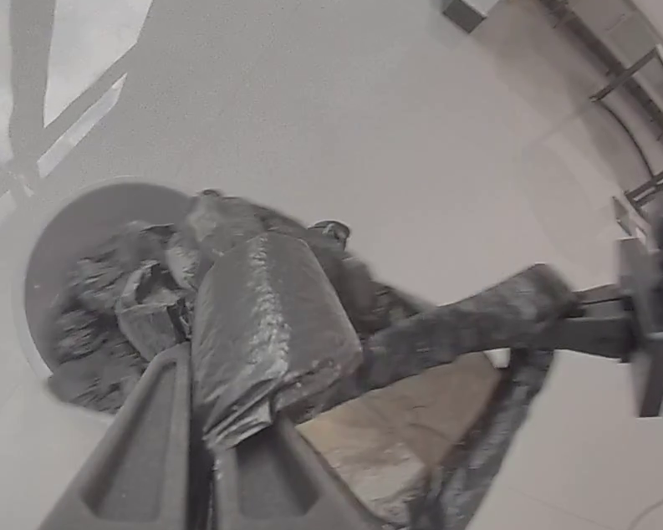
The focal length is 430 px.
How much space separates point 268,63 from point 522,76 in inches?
47.80

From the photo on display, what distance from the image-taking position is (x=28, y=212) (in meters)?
0.511

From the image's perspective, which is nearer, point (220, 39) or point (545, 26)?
point (220, 39)

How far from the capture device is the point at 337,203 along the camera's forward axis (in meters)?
0.845

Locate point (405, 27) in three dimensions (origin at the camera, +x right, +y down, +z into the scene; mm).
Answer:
(268, -715, 1257)

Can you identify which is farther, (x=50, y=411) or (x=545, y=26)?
(x=545, y=26)

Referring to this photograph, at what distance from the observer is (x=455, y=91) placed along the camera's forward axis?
1263 millimetres

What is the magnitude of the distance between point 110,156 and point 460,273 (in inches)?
29.50

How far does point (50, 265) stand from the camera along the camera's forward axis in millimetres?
319

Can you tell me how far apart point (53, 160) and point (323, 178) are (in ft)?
1.641

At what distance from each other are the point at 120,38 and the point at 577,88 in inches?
84.69

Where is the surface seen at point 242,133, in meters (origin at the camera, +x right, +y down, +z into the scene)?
(-0.159, -0.239, 0.768)

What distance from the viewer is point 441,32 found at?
1.391 metres

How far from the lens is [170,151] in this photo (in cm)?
67.2

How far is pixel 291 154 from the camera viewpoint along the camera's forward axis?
2.696 ft

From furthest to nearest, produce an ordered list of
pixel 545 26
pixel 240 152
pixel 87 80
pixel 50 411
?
pixel 545 26 > pixel 240 152 > pixel 87 80 > pixel 50 411

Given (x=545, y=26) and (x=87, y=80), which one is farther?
(x=545, y=26)

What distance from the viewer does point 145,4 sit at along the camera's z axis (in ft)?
2.384

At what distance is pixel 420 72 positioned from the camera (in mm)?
1197

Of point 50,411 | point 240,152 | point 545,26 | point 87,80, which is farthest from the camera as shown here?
point 545,26

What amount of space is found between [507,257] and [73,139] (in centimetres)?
100.3

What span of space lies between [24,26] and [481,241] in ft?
3.581

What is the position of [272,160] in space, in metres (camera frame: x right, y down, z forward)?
(-0.104, -0.189, 0.790)
